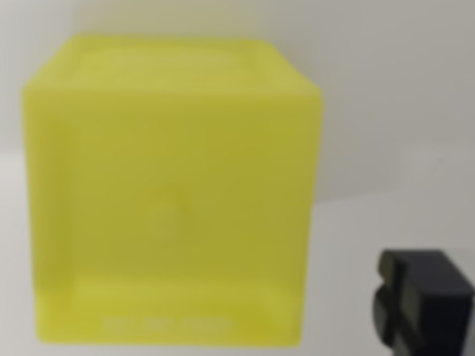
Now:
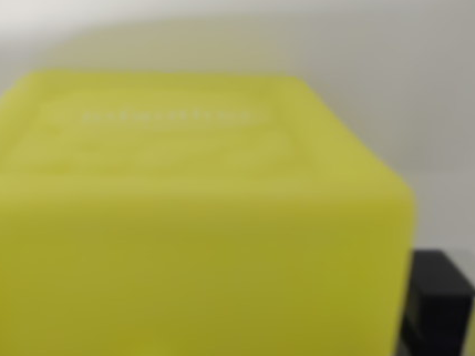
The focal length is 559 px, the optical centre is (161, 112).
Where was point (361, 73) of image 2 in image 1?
[313, 37]
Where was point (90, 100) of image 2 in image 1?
[116, 51]
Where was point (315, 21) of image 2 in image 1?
out of view
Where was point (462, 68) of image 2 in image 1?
[386, 33]
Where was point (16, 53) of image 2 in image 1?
[60, 21]
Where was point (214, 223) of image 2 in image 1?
[201, 115]
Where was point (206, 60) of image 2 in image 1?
[199, 27]
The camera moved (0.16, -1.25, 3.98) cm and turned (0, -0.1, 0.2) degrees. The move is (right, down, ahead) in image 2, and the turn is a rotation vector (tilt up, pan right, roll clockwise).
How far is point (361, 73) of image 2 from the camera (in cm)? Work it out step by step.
Same point in image 1: (313, 37)
Lens distortion: small
Corrected for the turn = (313, 37) rotated by (0, 0.1, -0.2) degrees = (314, 36)
Parallax in x = 314 - 361 = -47 px
Pixels from centre = 314 - 161 = 153 px
Depth = (focal length · move right - pixels from centre · move ahead) / parallax = (559 · 0.16 - 153 · 3.98) / (-47) = (89.44 - 608.94) / (-47) = -519.5 / (-47) = 11.1 cm
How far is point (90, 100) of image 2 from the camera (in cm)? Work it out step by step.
Same point in image 1: (116, 51)
Lens distortion: small
Corrected for the turn = (116, 51) rotated by (0, 0.1, -0.2) degrees = (117, 51)
Parallax in y = 51 - 100 = -49 px
Pixels from centre = 51 - 112 = -61 px
Depth = (focal length · move down - pixels from centre · move ahead) / parallax = (559 · (-1.25) - (-61) · 3.98) / (-49) = (-698.75 - (-242.78)) / (-49) = -455.97 / (-49) = 9.3 cm
